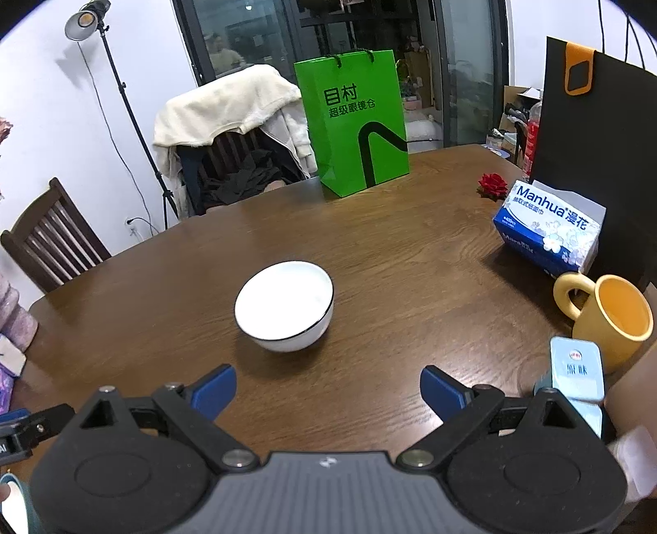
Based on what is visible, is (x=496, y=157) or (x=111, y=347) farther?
(x=496, y=157)

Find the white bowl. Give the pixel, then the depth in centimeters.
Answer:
(286, 306), 38.7 centimeters

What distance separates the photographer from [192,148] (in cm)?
110.0

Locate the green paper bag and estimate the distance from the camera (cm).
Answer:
(355, 123), 49.3 cm

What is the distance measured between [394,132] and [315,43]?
10.478 ft

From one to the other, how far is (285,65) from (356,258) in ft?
5.905

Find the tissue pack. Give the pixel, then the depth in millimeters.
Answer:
(550,228), 303 millimeters

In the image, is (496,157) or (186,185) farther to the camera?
(186,185)

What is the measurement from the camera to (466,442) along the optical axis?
0.062 meters

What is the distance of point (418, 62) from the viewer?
280.8cm

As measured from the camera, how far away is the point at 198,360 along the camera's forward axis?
1.232 feet

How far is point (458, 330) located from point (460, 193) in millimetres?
320

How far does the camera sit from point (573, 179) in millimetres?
311

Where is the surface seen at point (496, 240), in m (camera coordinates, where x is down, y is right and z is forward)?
(-0.089, 0.266, 0.431)

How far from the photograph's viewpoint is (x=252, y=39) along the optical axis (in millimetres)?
1350

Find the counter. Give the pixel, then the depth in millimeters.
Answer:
(411, 263), 427 millimeters

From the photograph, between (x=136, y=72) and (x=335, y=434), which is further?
(x=136, y=72)

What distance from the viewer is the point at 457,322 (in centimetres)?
34.9

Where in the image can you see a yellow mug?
[612, 316]

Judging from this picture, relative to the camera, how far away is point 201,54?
4.152 ft

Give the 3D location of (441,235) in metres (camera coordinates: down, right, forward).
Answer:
(-0.096, 0.178, 0.458)

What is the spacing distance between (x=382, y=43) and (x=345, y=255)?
387.7cm
